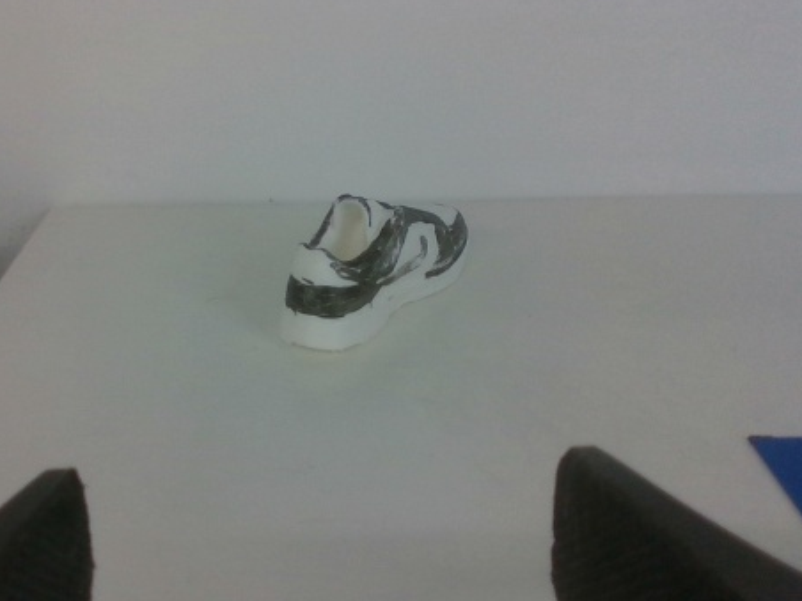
the shoe grasp width (cm): 7.8
the shoe distance from viewpoint (cm): 43.9
